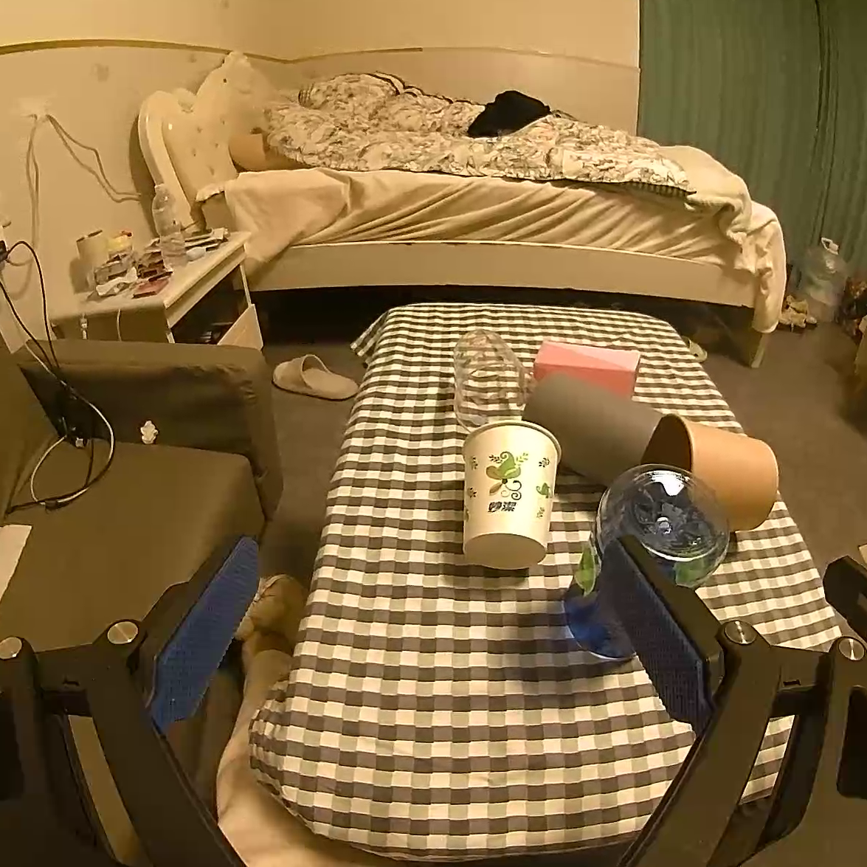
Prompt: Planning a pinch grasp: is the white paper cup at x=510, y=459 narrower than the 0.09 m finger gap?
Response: yes

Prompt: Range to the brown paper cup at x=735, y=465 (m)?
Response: 0.260 m

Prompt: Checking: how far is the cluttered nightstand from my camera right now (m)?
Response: 1.282 m

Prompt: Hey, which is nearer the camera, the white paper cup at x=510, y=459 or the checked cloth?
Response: the checked cloth

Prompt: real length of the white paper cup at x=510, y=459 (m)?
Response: 0.099 m

